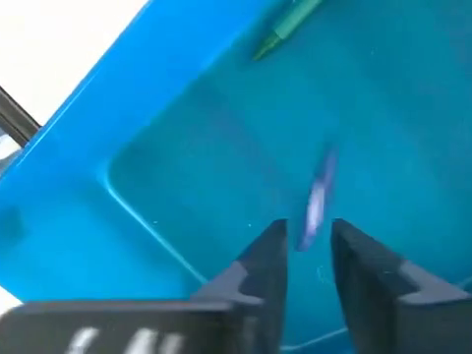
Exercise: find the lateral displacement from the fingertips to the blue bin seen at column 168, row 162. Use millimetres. 69 millimetres to the left
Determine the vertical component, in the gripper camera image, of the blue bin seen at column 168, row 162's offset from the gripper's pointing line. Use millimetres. 5 millimetres up
